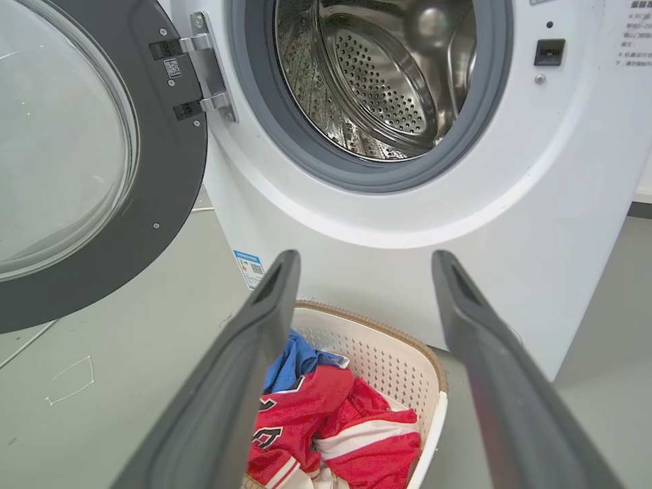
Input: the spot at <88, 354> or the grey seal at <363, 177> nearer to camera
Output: the grey seal at <363, 177>
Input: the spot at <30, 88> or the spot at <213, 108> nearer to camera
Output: the spot at <30, 88>
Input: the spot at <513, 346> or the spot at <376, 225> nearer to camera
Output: the spot at <513, 346>
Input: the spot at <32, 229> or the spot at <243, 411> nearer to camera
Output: the spot at <243, 411>
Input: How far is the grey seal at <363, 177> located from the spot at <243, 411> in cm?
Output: 41.6 centimeters
